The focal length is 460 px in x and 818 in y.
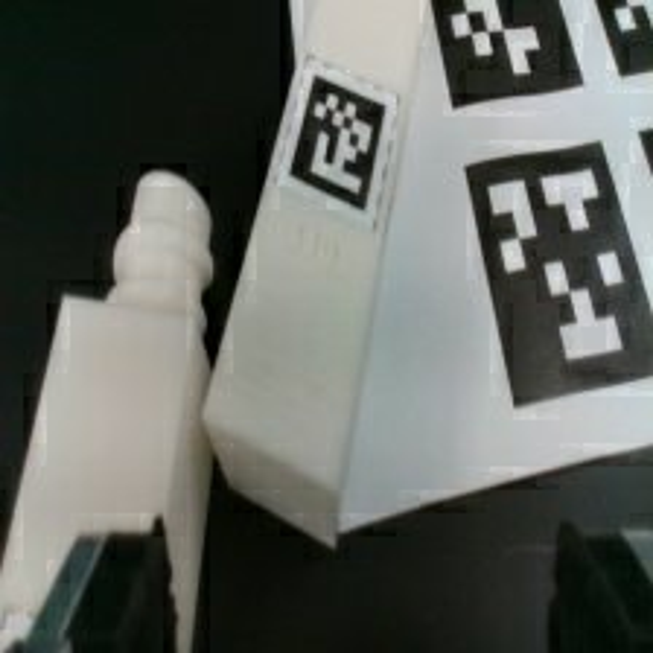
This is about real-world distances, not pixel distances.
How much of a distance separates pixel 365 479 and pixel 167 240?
0.205ft

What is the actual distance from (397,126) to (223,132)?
0.067 meters

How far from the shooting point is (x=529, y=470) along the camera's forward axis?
125 mm

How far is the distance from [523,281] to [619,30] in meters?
0.076

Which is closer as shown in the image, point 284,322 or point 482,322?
point 284,322

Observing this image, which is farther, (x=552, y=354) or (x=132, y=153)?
(x=132, y=153)

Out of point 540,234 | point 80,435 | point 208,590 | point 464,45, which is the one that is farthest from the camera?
point 464,45

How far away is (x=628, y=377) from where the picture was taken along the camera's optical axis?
13.3 centimetres

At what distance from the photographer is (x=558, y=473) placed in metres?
0.126

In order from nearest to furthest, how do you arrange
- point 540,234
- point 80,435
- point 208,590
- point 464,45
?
point 80,435 < point 208,590 < point 540,234 < point 464,45

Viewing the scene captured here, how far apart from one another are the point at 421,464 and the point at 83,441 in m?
0.082

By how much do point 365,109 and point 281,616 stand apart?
0.077m

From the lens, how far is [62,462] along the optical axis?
0.314ft

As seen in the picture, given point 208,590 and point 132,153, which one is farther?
point 132,153

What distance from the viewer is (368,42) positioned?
0.420 ft

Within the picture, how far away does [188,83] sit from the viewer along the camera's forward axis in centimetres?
16.5

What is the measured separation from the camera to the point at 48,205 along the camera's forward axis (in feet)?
0.494

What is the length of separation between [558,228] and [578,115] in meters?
0.029

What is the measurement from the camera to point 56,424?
0.098 meters

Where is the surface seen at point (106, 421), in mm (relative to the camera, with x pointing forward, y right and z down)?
(98, -48, 12)

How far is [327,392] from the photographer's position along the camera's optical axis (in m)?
0.100

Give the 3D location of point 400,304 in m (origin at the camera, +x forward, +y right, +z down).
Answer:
(0.139, 0.021, -0.003)

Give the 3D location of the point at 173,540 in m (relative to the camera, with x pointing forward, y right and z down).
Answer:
(0.098, -0.033, 0.026)
